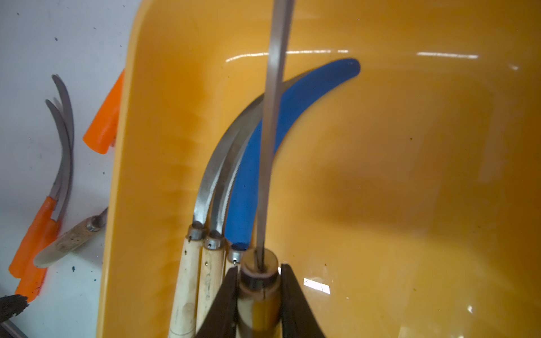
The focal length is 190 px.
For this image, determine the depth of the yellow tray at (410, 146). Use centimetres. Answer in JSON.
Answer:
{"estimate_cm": 12.8}
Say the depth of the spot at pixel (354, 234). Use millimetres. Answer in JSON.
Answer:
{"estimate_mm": 140}
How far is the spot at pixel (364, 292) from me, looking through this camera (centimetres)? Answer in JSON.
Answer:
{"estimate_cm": 13.8}
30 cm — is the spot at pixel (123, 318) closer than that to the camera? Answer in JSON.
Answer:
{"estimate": true}
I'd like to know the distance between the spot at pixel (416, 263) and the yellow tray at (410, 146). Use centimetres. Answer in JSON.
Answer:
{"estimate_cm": 7.3}
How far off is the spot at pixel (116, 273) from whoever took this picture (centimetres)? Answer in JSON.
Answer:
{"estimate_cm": 13.9}
